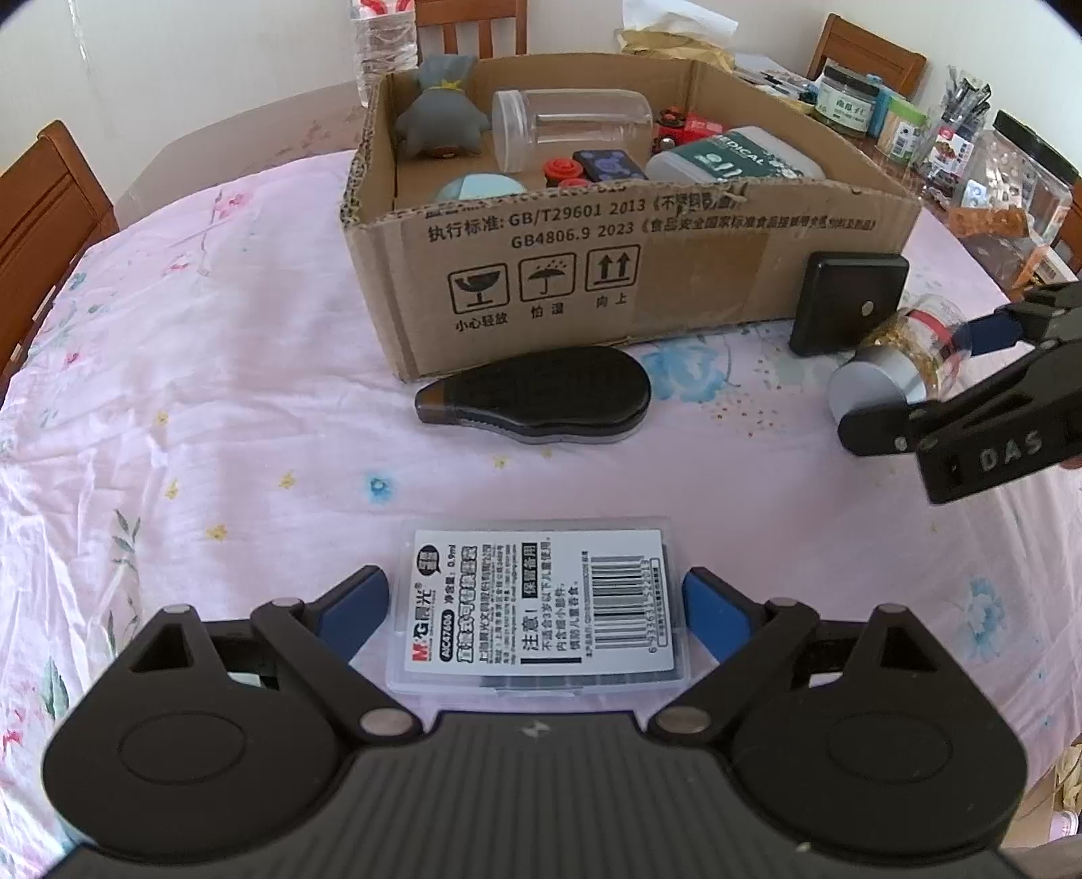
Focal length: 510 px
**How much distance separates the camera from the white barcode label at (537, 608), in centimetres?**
Around 14 centimetres.

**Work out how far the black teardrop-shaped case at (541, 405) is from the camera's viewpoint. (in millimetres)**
Around 173 millimetres.

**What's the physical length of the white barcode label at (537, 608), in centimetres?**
Around 8 centimetres.

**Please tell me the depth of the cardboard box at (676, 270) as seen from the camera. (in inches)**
Around 7 inches.

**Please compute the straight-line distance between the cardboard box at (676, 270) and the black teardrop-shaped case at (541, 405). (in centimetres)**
Around 7 centimetres.

